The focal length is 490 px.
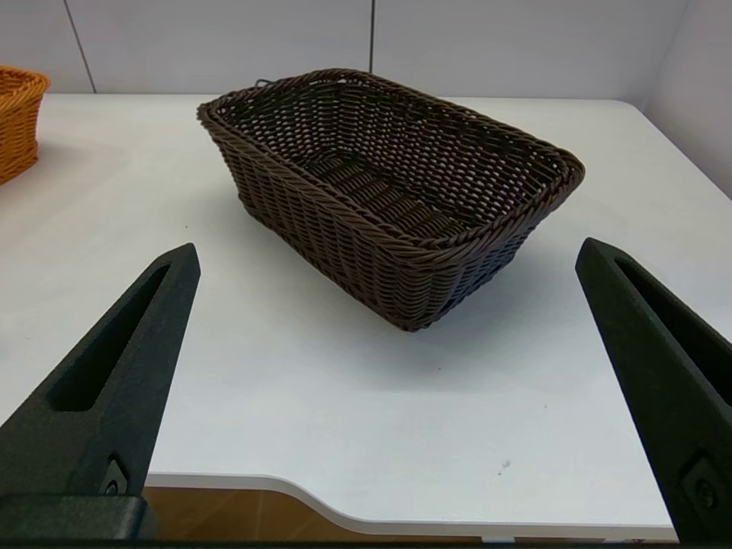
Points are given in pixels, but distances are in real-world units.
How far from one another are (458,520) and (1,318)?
0.334 m

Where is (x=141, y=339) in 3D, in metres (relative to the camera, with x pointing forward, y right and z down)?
(0.086, -0.040, 0.012)

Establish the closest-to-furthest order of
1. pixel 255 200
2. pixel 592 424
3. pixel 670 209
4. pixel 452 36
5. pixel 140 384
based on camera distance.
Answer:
pixel 140 384
pixel 592 424
pixel 255 200
pixel 670 209
pixel 452 36

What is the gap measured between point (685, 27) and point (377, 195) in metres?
0.476

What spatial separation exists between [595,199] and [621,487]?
1.032 ft

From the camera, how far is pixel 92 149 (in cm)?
56.0

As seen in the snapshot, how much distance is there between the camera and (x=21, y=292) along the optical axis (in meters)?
0.361

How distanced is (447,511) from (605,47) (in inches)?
25.43

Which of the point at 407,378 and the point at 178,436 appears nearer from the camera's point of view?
the point at 178,436

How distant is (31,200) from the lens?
0.467m

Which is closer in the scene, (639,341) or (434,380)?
(639,341)

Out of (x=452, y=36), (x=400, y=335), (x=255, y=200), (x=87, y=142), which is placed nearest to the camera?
(x=400, y=335)

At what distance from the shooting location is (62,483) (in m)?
0.061

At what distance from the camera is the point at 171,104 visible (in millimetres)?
678

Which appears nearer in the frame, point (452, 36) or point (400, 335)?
point (400, 335)

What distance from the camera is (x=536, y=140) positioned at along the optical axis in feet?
1.244

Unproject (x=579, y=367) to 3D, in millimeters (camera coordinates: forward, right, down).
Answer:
(320, 136, 60)

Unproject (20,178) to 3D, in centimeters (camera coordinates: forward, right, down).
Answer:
(50.3, -36.7, -10.2)

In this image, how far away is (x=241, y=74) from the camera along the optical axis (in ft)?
2.186

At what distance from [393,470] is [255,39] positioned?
58.2cm

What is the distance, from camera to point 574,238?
0.438m

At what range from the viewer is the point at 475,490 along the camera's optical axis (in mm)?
252
